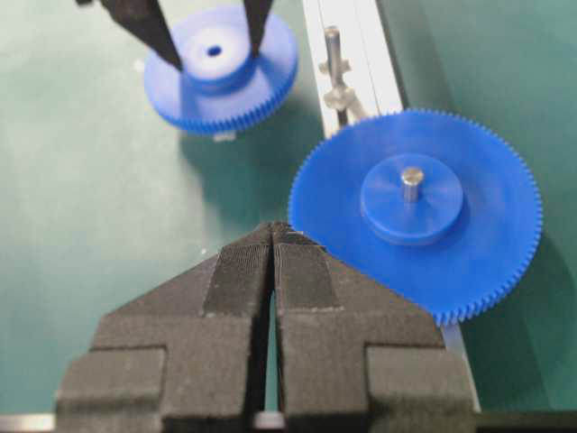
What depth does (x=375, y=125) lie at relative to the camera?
38.0 cm

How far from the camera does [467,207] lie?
1.117 ft

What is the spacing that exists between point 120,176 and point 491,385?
11.95 inches

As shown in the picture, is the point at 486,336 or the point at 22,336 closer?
the point at 486,336

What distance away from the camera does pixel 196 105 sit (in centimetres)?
39.8

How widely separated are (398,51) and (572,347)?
262 mm

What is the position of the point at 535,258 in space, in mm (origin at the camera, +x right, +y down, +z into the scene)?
(160, 21, 372)

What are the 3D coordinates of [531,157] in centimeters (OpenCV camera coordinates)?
(17.2, -4.7, 40.9)

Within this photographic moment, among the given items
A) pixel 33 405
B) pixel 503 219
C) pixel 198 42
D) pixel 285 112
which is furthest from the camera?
pixel 285 112

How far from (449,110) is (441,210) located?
0.455ft

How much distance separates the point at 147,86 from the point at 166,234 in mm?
106

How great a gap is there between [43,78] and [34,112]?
3.9 centimetres

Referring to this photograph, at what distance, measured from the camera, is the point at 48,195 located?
0.457 meters

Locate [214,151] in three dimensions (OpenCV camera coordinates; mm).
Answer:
(-55, -57, 454)

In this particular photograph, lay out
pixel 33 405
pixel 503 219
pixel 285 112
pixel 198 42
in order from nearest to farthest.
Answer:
pixel 503 219 → pixel 33 405 → pixel 198 42 → pixel 285 112

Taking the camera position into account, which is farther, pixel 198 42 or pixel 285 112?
pixel 285 112

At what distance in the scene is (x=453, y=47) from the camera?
1.540 feet

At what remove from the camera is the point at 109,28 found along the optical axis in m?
0.544

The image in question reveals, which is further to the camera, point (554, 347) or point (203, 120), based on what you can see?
point (203, 120)

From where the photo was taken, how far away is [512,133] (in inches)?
16.59

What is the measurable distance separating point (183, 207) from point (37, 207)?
11.8 centimetres

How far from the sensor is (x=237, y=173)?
0.440 metres

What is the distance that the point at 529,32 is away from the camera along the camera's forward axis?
0.466m
